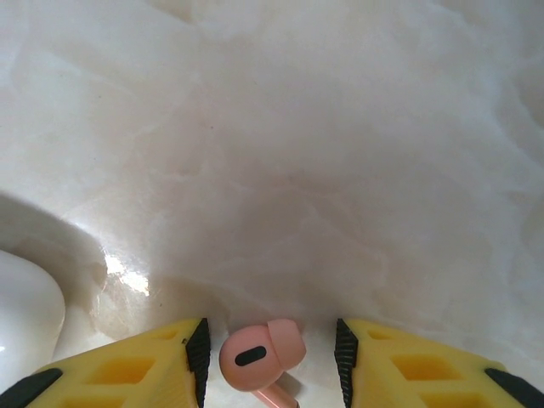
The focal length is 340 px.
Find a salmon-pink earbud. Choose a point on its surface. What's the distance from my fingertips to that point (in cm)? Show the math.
Where the fingertips would meet: pixel (274, 333), depth ≈ 9.3 cm
Salmon-pink earbud: pixel (258, 354), depth ≈ 8.5 cm
Ahead = object depth − fingertip depth = 8.5 − 9.3 = -0.8 cm
Right of the fingertips ≈ -0.4 cm
Down from the fingertips ≈ 0.2 cm
Straight-line distance = √(ahead² + right² + down²) = √((-0.8)² + (-0.4)² + 0.2²) = 0.9 cm
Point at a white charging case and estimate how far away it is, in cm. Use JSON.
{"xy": [26, 327], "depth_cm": 7.6}
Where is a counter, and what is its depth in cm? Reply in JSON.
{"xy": [298, 127], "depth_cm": 8.0}
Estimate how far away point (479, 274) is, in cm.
8.8
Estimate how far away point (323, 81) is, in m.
0.077
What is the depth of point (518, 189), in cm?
8.3
